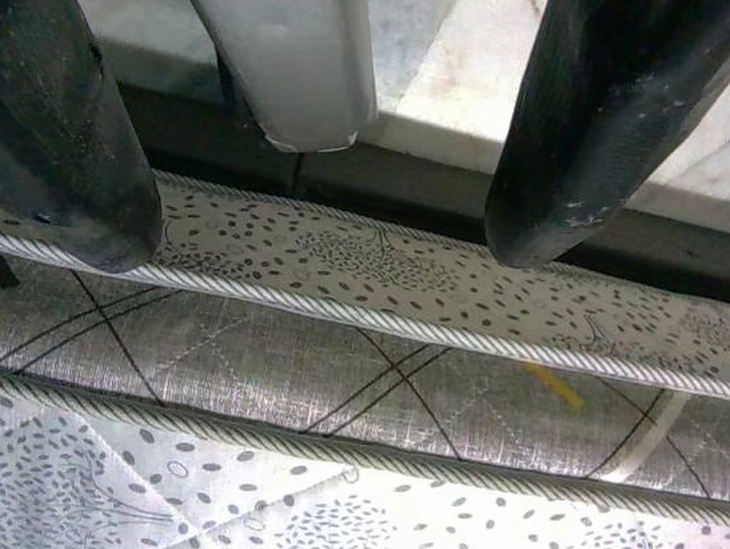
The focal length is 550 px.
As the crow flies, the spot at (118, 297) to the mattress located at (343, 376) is 11.3 centimetres.
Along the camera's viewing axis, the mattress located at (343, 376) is 25.7 centimetres out.
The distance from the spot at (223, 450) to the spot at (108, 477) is 6.3 centimetres.
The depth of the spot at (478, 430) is 26.1 centimetres.
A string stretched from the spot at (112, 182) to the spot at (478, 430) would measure 22.1 centimetres.
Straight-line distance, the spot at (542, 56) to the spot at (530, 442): 22.8 centimetres.
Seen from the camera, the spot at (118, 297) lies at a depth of 25.3 centimetres.
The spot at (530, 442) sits 26.5 centimetres from the camera.
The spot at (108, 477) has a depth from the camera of 25.9 centimetres.
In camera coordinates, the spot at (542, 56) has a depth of 7.4 centimetres.
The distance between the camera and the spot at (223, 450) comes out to 24.7 centimetres.
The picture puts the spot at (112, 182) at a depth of 8.1 centimetres.
